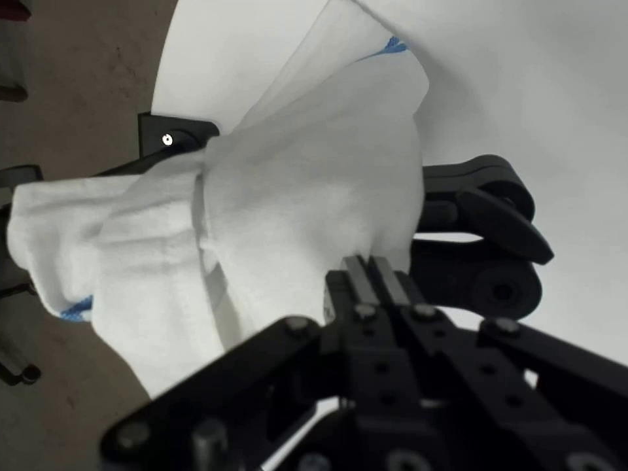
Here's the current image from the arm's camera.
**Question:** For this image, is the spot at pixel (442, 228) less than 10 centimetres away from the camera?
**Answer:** No

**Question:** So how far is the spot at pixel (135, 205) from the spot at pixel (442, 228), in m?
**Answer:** 0.125 metres

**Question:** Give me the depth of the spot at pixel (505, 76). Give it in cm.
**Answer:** 38.6 centimetres

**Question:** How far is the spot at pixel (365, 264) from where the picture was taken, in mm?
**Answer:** 167 millimetres

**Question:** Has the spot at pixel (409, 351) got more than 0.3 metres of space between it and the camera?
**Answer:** No

